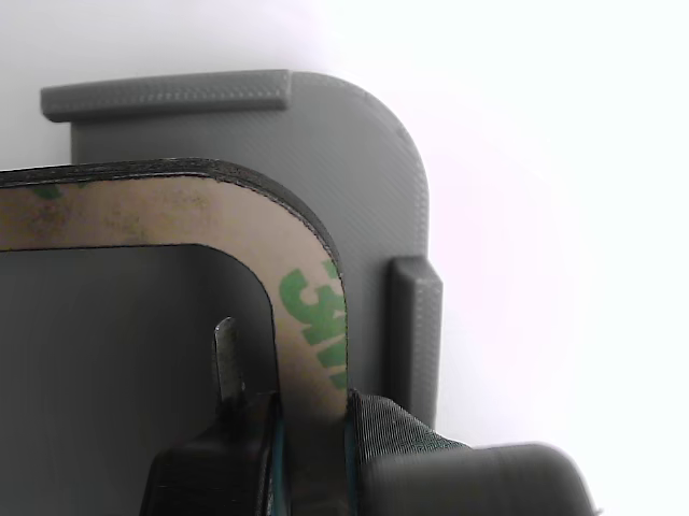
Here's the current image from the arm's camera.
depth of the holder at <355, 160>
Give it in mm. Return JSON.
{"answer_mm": 166}
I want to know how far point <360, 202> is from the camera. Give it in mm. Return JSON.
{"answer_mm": 168}
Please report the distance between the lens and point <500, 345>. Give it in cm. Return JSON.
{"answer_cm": 24}
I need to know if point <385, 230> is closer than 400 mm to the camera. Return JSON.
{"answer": true}
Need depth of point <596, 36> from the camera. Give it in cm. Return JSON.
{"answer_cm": 21}
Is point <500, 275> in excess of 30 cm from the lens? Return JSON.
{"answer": false}
